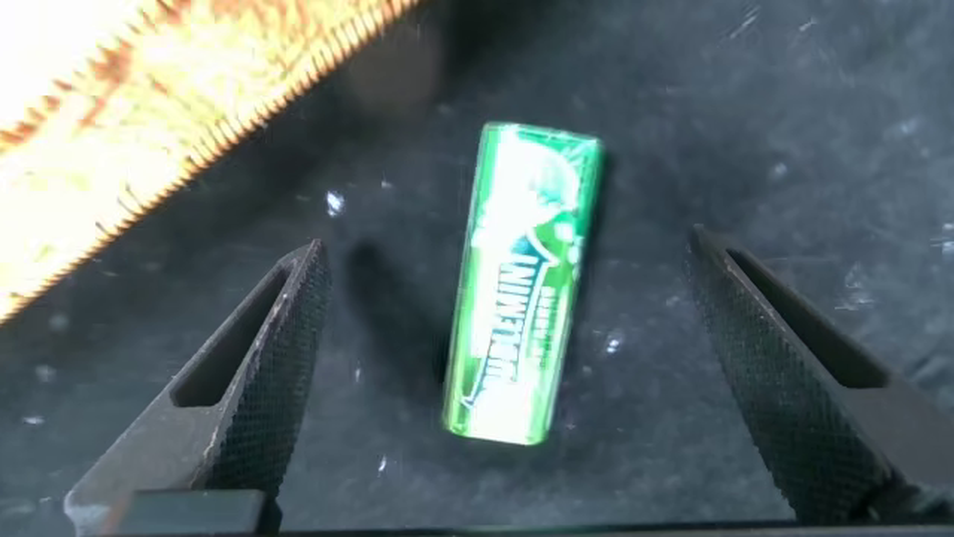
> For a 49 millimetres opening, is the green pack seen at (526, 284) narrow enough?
yes
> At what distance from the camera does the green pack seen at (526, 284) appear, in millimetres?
That's 120 millimetres.
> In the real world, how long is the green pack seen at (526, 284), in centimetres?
Roughly 8.0 centimetres.
